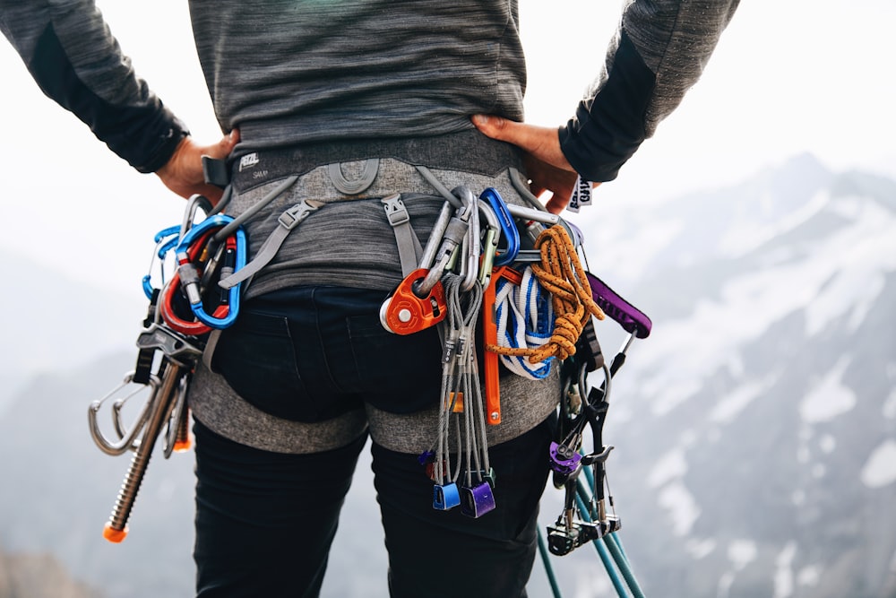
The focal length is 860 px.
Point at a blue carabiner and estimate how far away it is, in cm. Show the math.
Pixel: (236, 267)
Edge pixels: (211, 216), (220, 328)
Span in pixels = √((220 − 211)² + (328 − 216)²) = 112 px
Real span ≈ 11.6 cm
Distance from the camera = focal length × real span / span in pixels = 860 × 11.6 / 112 = 89.1 cm
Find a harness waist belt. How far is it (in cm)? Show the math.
Pixel: (371, 149)
Edge pixels: (231, 168), (516, 149)
Span in pixels = √((516 − 231)² + (168 − 149)²) = 286 px
Real span ≈ 29.3 cm
Distance from the camera = focal length × real span / span in pixels = 860 × 29.3 / 286 = 88.1 cm
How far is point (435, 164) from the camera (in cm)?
86.7
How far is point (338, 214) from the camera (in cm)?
85.1
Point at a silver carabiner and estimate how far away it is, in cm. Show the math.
Pixel: (469, 238)
Edge pixels: (469, 189), (470, 288)
Span in pixels = √((470 − 469)² + (288 − 189)²) = 99 px
Real span ≈ 9.2 cm
Distance from the camera = focal length × real span / span in pixels = 860 × 9.2 / 99 = 79.9 cm
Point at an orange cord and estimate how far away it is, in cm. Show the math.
Pixel: (563, 297)
Edge pixels: (552, 356), (564, 229)
Span in pixels = √((564 − 552)² + (356 − 229)²) = 128 px
Real span ≈ 12.4 cm
Distance from the camera = focal length × real span / span in pixels = 860 × 12.4 / 128 = 83.3 cm
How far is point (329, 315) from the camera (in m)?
0.822
